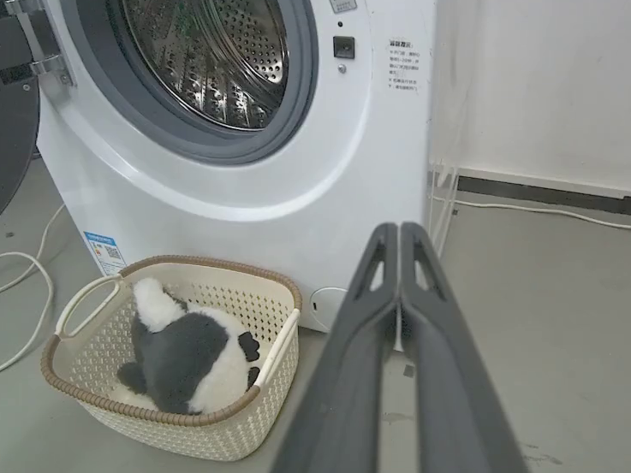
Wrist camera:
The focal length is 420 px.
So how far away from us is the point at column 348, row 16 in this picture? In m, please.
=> The camera is 0.400 metres from the point at column 348, row 16.
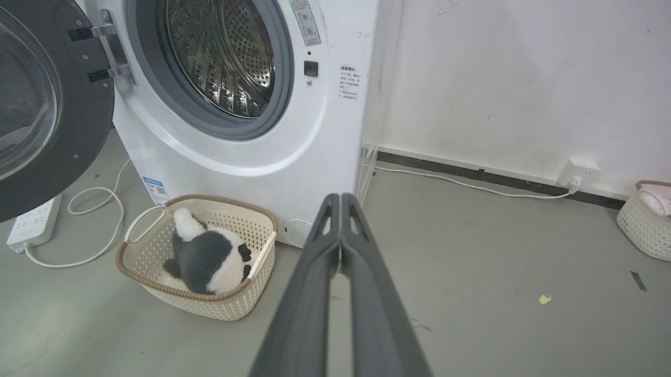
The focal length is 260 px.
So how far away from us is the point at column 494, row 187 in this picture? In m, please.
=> The camera is 0.947 metres from the point at column 494, row 187.
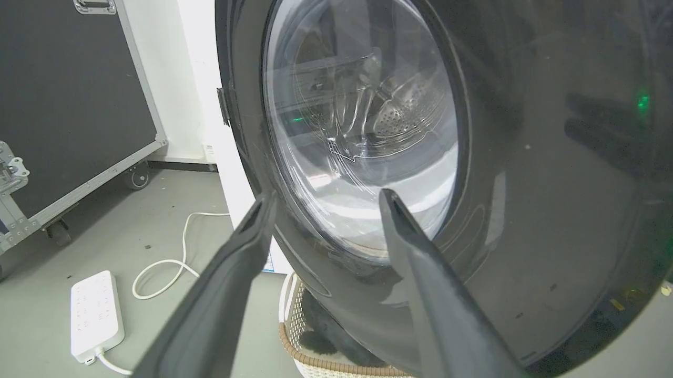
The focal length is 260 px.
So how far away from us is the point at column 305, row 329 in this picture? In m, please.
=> The camera is 0.537 metres from the point at column 305, row 329.
